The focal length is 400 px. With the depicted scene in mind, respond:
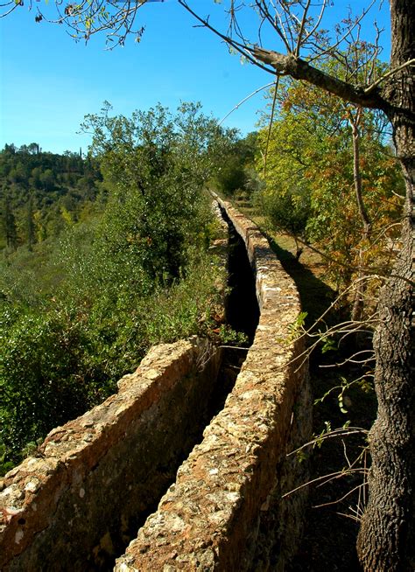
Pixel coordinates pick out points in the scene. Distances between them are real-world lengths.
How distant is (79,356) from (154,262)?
198 inches

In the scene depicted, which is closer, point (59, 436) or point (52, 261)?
point (59, 436)

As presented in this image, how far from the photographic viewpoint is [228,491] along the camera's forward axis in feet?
9.58

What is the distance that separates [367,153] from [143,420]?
289 inches

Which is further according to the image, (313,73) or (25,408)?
(25,408)

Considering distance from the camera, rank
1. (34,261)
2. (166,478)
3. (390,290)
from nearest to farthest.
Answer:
(390,290) < (166,478) < (34,261)

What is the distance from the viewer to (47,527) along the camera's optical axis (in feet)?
10.1

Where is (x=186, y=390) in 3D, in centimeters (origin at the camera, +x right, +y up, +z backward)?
(-28, -138, -523)

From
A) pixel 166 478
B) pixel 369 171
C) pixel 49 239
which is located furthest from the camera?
pixel 49 239

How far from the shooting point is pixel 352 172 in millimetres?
9406

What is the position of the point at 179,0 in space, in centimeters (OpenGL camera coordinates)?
(-15, 155, -215)

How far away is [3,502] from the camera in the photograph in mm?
2898

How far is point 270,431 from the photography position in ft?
11.8

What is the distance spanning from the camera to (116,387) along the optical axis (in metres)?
5.41

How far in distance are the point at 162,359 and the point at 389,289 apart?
2.88 m

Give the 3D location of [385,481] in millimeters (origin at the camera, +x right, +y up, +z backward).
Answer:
(1569, -1723, -3494)

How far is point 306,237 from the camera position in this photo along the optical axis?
1423cm

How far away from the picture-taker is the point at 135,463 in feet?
13.7

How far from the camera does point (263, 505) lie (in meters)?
3.50

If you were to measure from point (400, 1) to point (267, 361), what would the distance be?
357cm

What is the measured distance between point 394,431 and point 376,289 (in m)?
3.93

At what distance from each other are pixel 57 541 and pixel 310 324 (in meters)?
7.69

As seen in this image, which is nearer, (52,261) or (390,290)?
(390,290)
